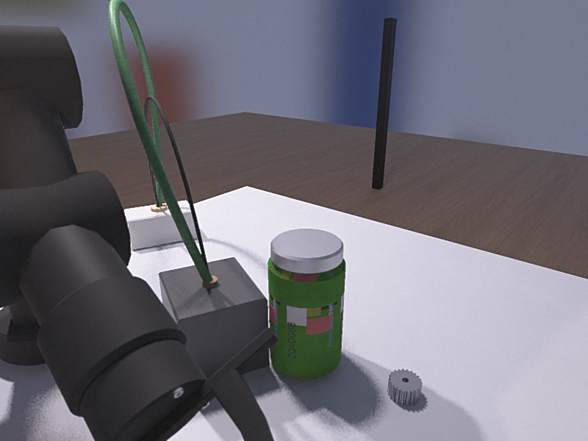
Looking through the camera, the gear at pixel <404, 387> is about 0.36 metres away.
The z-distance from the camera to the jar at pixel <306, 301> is 0.35 metres.
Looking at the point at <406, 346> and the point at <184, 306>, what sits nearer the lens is the point at <184, 306>.
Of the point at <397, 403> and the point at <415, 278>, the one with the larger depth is the point at <415, 278>.
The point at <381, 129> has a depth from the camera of 2.79 metres.
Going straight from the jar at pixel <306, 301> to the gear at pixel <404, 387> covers 0.11 metres.
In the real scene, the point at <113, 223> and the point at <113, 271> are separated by 0.04 metres, point to point.
